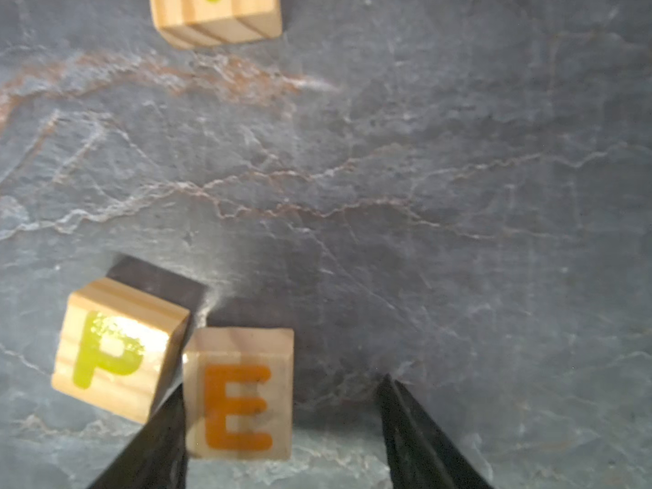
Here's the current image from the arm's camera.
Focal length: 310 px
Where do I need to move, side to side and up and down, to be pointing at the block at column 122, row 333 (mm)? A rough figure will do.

Move the gripper 45 millimetres to the left and 27 millimetres up.

